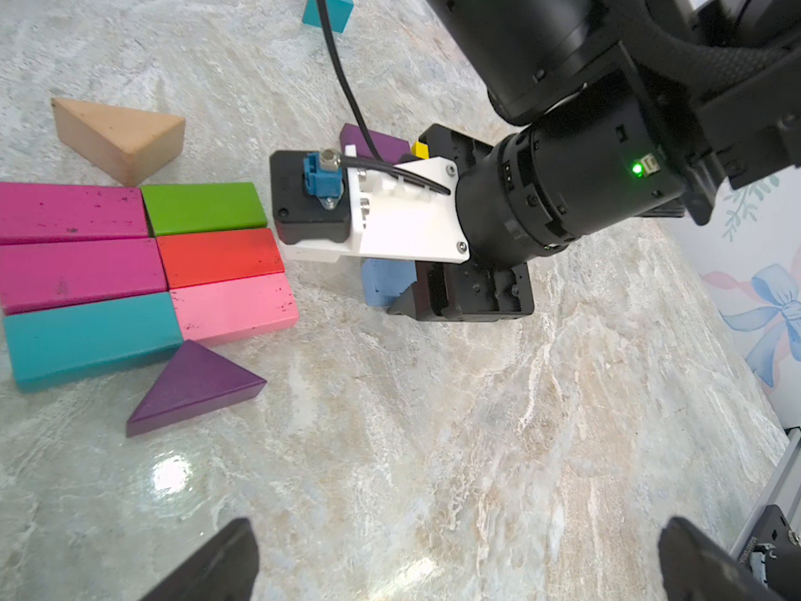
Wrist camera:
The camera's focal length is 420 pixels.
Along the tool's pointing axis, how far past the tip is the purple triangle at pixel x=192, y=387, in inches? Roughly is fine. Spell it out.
Four inches
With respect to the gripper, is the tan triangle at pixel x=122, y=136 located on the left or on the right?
Left
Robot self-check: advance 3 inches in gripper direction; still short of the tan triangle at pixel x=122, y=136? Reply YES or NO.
YES
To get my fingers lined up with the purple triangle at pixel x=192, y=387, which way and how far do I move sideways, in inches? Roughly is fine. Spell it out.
Left five inches
